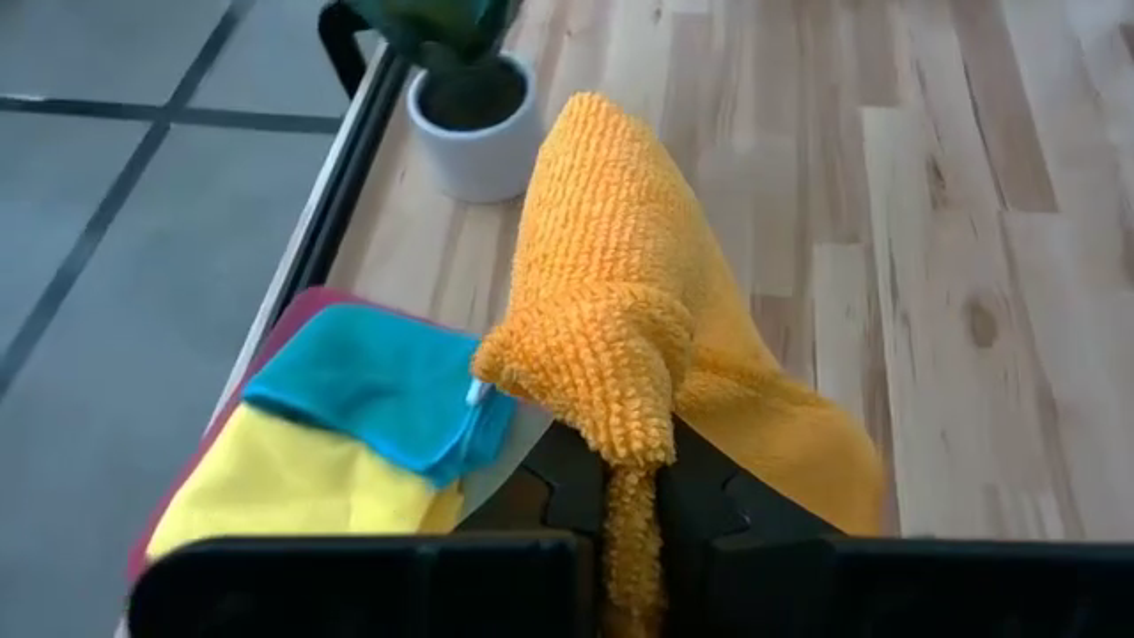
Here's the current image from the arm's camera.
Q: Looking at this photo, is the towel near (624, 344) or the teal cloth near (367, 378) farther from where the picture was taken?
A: The teal cloth.
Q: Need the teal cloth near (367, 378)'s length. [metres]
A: 0.139 m.
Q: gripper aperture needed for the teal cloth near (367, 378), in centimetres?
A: 7.7 cm.
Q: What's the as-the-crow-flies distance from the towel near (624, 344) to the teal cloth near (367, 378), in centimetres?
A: 28.0 cm.
